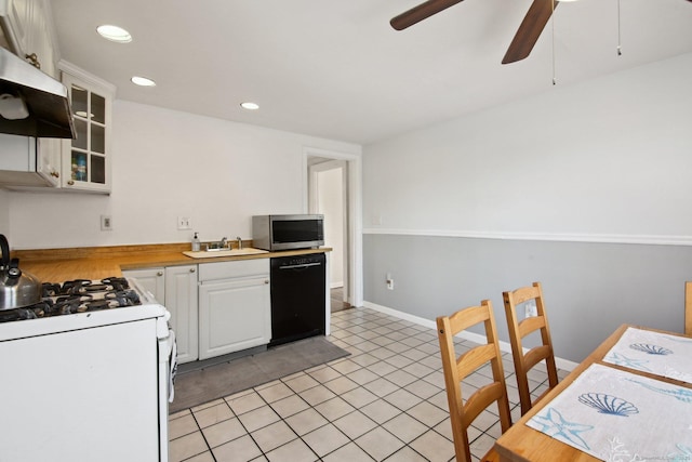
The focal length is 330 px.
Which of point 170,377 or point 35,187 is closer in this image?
point 170,377

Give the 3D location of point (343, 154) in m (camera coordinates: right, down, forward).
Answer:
(-0.03, -0.96, 4.12)

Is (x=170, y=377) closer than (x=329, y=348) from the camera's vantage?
Yes

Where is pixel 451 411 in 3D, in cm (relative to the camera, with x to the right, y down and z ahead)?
(30, 52, 94)

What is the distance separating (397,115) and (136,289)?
8.30ft

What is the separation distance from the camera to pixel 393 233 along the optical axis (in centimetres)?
391

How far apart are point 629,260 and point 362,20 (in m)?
2.28

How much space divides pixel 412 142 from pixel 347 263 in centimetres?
177

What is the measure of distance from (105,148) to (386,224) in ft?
9.19

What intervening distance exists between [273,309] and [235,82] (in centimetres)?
188

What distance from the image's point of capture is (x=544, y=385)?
7.54ft

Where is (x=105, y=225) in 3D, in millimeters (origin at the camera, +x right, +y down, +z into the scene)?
(-1906, -43, 2617)

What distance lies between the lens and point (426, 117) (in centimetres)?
319

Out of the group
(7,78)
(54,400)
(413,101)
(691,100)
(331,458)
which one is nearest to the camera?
(7,78)

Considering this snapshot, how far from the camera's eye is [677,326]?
206 centimetres

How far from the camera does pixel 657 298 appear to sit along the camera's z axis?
2.12 meters

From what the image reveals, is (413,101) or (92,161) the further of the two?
(413,101)

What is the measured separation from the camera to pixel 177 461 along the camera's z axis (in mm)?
1600

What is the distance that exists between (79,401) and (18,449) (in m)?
0.17

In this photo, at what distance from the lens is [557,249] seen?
2553 millimetres

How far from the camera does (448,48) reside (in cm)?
191

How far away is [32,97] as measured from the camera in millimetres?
1154

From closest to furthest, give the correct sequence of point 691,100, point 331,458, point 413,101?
1. point 331,458
2. point 691,100
3. point 413,101
